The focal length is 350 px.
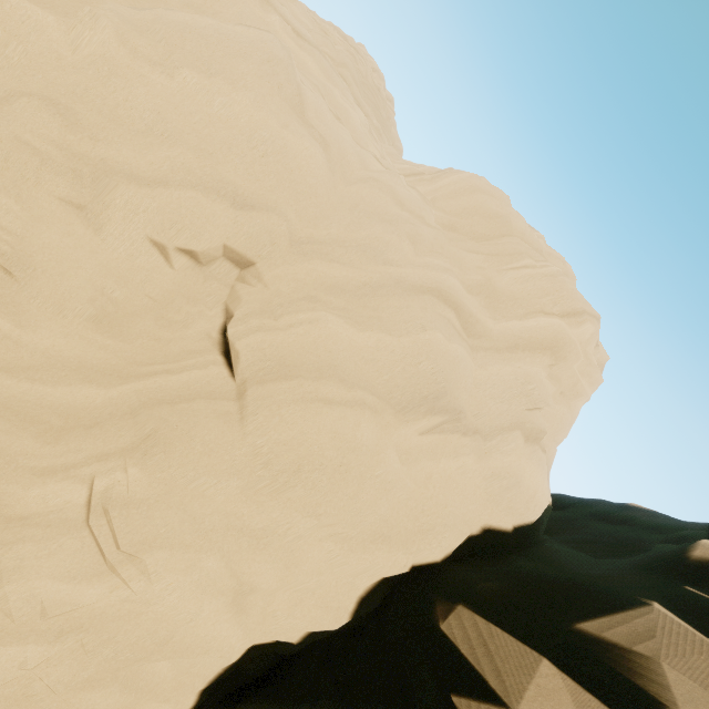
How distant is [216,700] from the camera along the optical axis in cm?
758

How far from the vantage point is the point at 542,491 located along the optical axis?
7410 millimetres

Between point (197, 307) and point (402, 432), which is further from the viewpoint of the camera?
point (197, 307)

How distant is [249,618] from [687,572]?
683 centimetres

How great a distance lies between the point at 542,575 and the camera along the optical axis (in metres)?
5.69

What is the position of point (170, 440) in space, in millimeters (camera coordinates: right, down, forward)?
(-2935, 1366, 5641)

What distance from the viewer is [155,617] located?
5.21 metres

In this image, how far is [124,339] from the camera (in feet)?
22.5

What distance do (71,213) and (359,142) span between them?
21.6 feet

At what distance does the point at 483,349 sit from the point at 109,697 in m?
8.71

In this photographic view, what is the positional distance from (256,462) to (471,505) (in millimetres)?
4239

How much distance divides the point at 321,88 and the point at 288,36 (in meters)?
1.57

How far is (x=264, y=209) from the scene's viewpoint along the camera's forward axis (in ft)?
22.2

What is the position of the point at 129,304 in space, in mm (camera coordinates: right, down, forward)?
(-4442, -993, 6984)

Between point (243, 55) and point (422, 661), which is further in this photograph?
point (243, 55)

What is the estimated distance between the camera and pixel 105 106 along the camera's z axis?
604 centimetres

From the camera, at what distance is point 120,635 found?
511cm

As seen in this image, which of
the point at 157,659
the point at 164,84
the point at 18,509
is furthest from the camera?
the point at 164,84

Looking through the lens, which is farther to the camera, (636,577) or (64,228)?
(64,228)

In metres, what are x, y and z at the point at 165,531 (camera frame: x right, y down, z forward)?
(-2.75, 2.57, 5.16)

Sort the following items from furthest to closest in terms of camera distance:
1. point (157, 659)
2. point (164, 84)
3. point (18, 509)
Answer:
point (164, 84) > point (18, 509) > point (157, 659)

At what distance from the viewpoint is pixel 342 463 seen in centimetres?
567

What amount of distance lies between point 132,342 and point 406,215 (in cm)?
635
